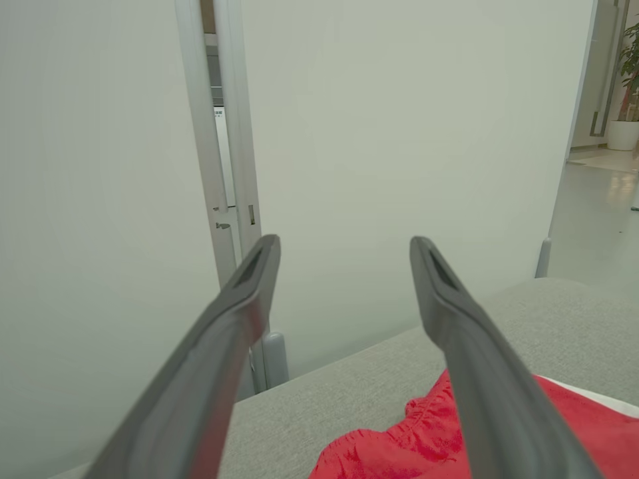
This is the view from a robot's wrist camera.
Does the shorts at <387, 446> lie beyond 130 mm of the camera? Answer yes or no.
yes
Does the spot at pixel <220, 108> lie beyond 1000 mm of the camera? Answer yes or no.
no
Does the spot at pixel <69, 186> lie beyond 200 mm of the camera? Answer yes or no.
yes
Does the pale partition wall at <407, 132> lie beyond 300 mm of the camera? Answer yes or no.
yes
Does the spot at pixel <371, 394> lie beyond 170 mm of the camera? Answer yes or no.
yes
